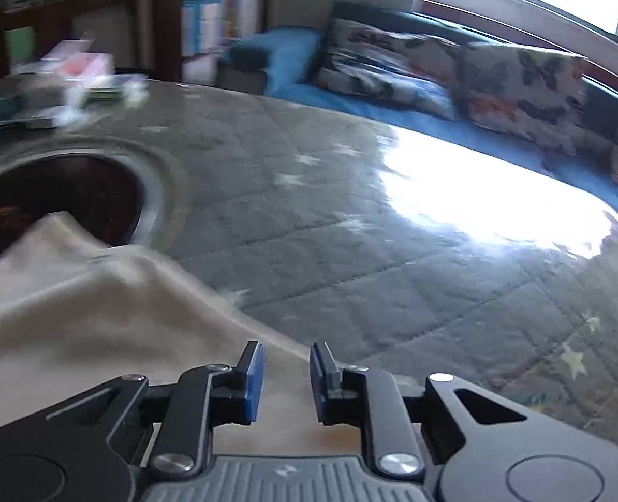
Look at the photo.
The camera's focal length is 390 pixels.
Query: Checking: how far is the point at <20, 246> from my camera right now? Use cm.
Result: about 22.5 centimeters
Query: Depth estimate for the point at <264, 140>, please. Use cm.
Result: about 38.7 centimeters
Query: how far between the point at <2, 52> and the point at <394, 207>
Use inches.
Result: about 162.2 inches
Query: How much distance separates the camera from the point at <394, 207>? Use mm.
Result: about 316 millimeters
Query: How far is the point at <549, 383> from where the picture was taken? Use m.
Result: about 0.195 meters
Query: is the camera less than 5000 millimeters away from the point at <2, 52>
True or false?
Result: true
